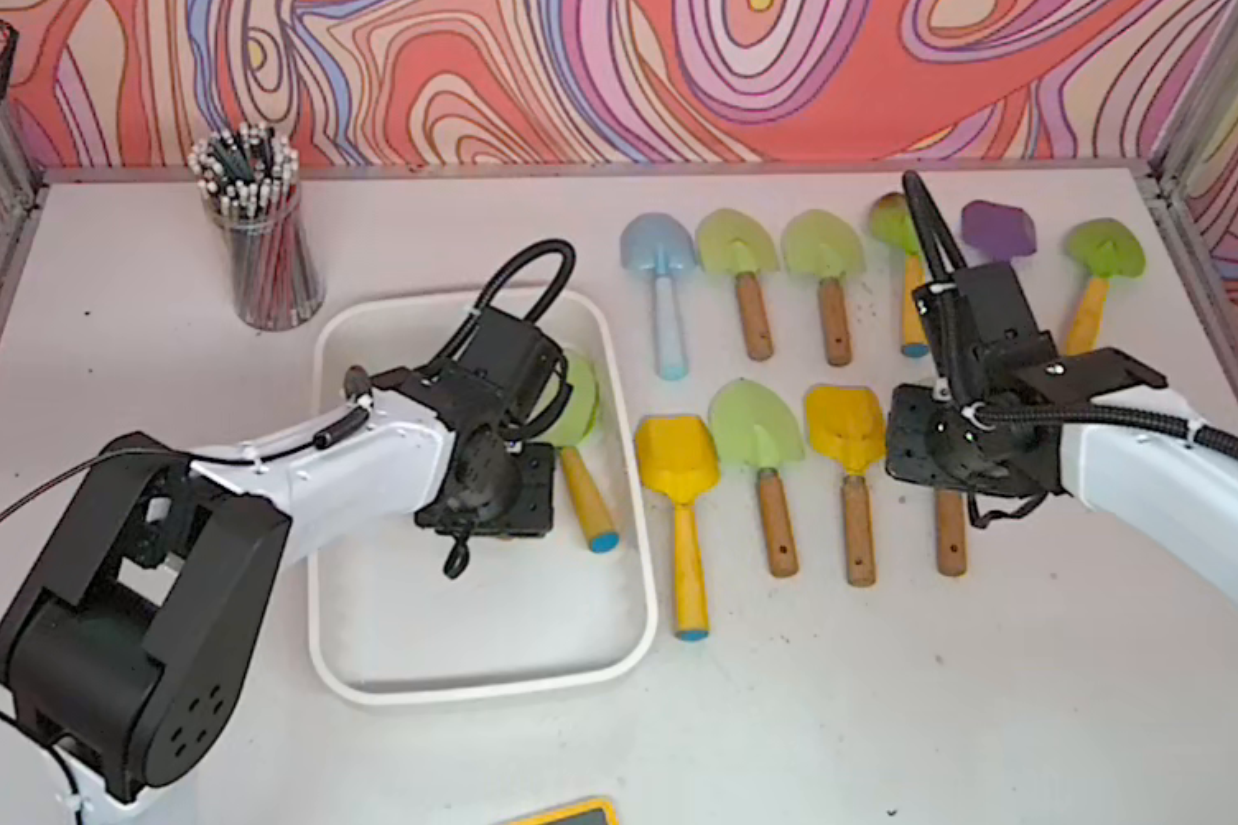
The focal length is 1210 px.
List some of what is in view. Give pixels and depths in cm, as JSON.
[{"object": "pencil cup", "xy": [247, 177], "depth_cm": 97.5}]
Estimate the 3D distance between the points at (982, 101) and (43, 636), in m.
1.019
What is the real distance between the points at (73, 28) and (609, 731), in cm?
79.0
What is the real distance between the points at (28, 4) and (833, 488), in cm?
83.2
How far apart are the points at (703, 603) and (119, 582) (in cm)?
50.2
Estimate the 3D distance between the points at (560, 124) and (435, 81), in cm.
13.4
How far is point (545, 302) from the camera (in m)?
0.883
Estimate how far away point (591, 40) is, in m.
1.152
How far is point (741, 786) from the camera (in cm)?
85.1
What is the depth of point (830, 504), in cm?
98.5
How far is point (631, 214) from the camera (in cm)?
120.6
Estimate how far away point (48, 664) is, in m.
0.511
